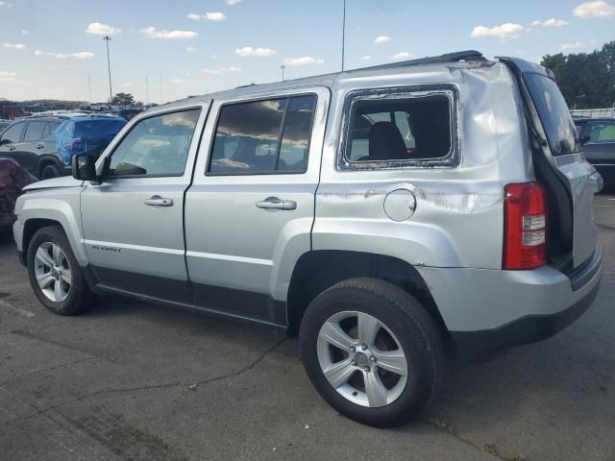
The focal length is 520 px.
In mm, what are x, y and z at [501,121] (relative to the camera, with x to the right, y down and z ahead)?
(922, -519, 2461)

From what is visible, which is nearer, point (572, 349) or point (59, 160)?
point (572, 349)

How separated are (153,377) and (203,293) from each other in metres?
0.64

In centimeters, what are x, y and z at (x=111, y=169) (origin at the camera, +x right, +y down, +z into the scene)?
(-153, -48, 405)

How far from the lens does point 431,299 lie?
279 centimetres

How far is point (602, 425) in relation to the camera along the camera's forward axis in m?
2.77

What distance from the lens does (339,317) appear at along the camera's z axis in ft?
9.29

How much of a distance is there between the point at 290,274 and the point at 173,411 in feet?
3.44

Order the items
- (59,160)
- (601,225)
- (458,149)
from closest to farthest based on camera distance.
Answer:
1. (458,149)
2. (601,225)
3. (59,160)

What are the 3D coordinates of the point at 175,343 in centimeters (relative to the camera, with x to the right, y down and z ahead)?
(-102, 87, 398)

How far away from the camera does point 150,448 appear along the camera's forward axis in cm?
267

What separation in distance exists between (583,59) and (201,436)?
91.2 m

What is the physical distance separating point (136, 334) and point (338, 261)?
6.64ft

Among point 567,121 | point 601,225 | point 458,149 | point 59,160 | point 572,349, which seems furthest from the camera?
point 59,160

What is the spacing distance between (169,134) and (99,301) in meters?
1.94

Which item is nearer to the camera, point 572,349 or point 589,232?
point 589,232

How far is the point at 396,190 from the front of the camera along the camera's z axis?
2621 mm

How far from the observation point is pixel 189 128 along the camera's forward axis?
12.0 ft

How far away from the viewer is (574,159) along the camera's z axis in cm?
295

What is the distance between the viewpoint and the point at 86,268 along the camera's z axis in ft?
14.0

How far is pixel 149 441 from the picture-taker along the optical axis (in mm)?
2723

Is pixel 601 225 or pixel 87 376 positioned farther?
pixel 601 225

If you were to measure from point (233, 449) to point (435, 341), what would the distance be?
1171 mm
